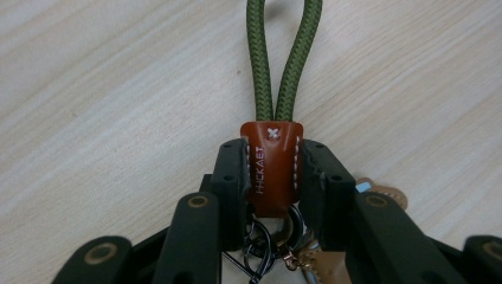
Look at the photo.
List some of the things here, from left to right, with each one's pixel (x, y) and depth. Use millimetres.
- brown leather tag: [274, 155]; 108 mm
- brown leather tag: [321, 266]; 107 mm

